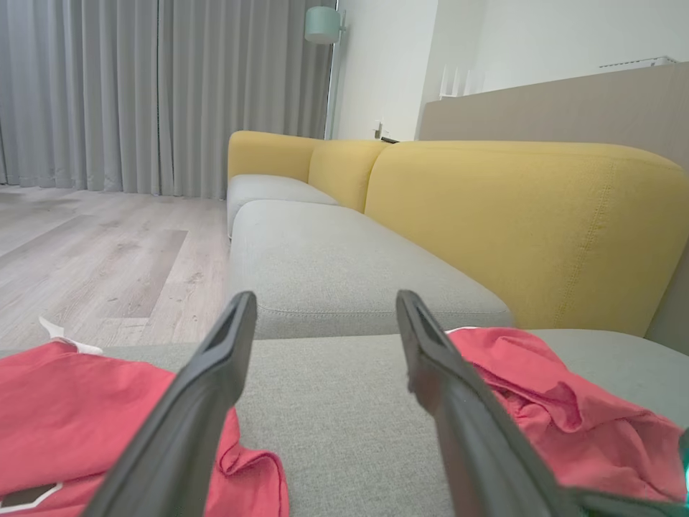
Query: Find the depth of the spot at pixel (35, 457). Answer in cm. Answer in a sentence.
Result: The spot at pixel (35, 457) lies at roughly 17.1 cm from the camera.
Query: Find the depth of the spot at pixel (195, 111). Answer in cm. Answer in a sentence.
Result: The spot at pixel (195, 111) lies at roughly 314.0 cm from the camera.
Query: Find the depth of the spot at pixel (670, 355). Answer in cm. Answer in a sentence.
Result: The spot at pixel (670, 355) lies at roughly 53.7 cm from the camera.
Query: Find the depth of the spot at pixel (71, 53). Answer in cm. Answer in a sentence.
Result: The spot at pixel (71, 53) lies at roughly 271.4 cm from the camera.
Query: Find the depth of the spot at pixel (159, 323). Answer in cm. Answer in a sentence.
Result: The spot at pixel (159, 323) lies at roughly 108.4 cm from the camera.
